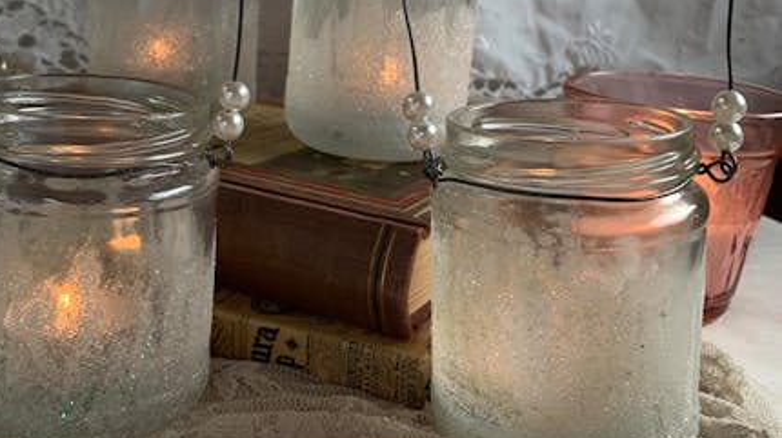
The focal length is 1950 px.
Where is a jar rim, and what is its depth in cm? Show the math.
Pixel: (571, 148)
Edges: (446, 140), (697, 155)
Apparent span = √((697 - 446)² + (155 - 140)²) = 251 px
Physical span ≈ 6.8 cm
Distance from the camera = focal length · physical span / apparent span = 1950 · 6.8 / 251 = 52.8 cm
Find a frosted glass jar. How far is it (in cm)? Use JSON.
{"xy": [79, 258], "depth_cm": 53.3}
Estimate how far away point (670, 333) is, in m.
0.523
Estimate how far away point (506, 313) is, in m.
0.521
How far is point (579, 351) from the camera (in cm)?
51.6
